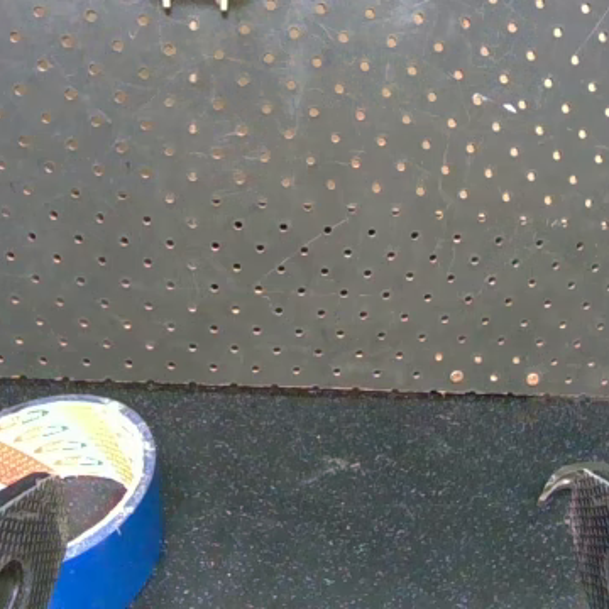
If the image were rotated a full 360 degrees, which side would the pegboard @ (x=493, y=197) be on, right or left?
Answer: Right.
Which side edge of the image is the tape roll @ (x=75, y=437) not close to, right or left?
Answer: Right.
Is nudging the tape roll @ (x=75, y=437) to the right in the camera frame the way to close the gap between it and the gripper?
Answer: Yes.
